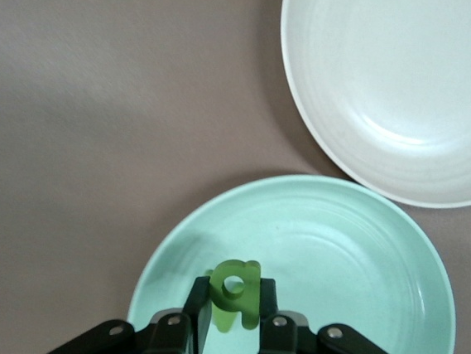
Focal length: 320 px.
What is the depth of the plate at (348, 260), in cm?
19.0
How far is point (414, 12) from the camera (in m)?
0.202
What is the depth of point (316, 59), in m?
0.193
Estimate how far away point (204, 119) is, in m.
0.199
